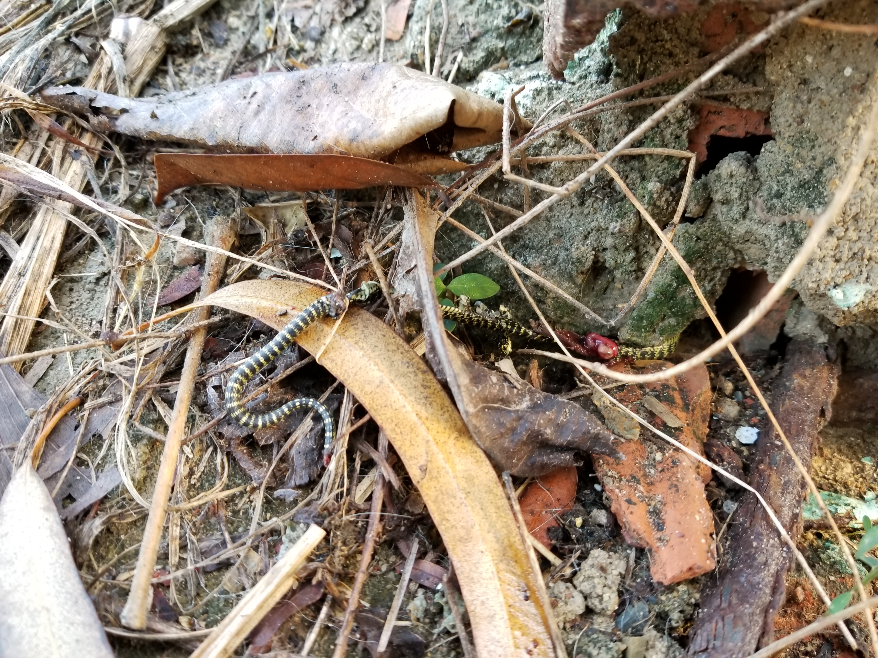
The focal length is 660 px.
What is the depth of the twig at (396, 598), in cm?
26.5
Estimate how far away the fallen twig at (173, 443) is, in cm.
29.2
